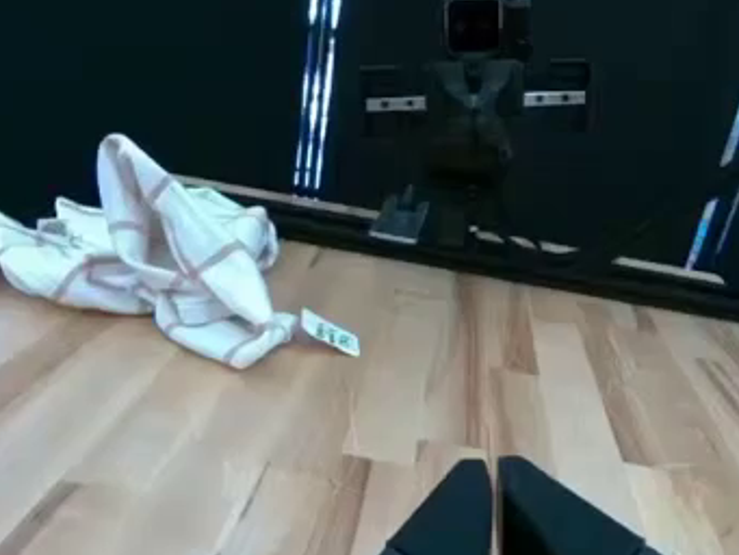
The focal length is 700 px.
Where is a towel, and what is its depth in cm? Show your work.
Position in the image: (165, 254)
Edges: (119, 312), (169, 173)
Apparent size = √((169 - 119)² + (312 - 173)²) = 148 px
True size ≈ 11.3 cm
Depth = focal length · true size / apparent size = 700 · 11.3 / 148 = 53.4 cm
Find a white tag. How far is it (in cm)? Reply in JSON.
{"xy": [321, 330], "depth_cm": 54.6}
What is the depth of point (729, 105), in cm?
129.0
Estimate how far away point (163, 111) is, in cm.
148.5
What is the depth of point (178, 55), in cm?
143.2
